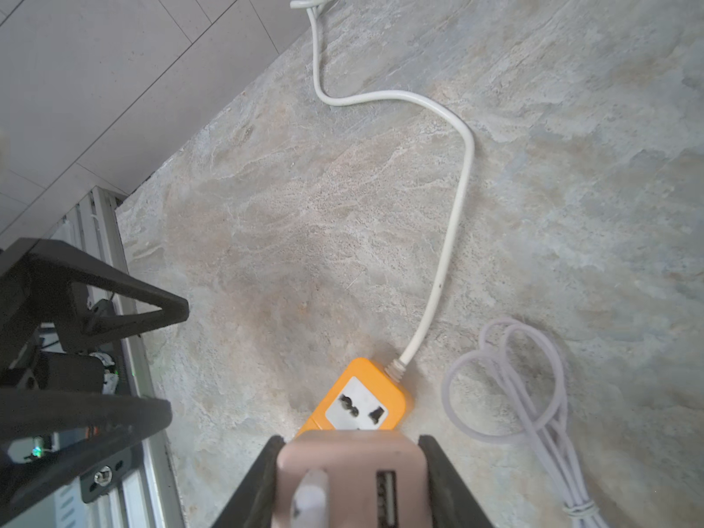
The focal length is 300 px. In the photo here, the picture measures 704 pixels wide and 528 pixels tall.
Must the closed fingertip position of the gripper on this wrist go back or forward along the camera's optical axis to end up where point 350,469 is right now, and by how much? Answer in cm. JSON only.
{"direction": "back", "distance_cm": 1.9}

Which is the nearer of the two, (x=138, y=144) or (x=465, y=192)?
(x=465, y=192)

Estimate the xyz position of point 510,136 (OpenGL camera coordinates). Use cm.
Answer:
(13.8, 10.3, -26.4)

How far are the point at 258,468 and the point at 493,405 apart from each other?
18.0 centimetres

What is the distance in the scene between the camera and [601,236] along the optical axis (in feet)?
0.698

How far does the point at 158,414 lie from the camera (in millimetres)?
156

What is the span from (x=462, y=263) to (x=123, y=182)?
0.549 meters

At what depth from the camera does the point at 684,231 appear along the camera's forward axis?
198 millimetres

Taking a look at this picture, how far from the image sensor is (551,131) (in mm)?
252

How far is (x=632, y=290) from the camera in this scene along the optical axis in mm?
196

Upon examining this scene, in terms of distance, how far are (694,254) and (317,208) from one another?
28.7 centimetres

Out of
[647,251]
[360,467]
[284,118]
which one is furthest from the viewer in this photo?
[284,118]

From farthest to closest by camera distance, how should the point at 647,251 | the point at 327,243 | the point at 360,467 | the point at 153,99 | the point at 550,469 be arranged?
1. the point at 153,99
2. the point at 327,243
3. the point at 647,251
4. the point at 550,469
5. the point at 360,467

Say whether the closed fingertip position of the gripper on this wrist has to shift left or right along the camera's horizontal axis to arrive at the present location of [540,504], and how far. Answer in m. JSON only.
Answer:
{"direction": "right", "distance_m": 0.116}

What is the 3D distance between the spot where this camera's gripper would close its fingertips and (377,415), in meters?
0.110

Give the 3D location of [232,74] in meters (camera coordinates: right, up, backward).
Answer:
(-0.189, 0.276, -0.477)

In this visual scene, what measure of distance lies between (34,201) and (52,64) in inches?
7.80

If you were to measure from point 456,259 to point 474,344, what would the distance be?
64 mm

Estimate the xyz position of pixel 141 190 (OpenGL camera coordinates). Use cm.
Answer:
(-31.6, 10.2, -44.7)

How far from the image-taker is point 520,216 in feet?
0.779

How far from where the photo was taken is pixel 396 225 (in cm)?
27.4

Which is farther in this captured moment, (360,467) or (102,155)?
(102,155)

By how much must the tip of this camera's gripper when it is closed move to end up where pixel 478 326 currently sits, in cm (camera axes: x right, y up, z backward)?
(9.5, 1.1, -12.8)

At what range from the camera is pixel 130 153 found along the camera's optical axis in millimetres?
476

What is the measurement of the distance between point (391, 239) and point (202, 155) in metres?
0.312

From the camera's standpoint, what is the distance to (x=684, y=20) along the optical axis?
0.807 ft

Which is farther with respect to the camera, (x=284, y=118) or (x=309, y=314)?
(x=284, y=118)
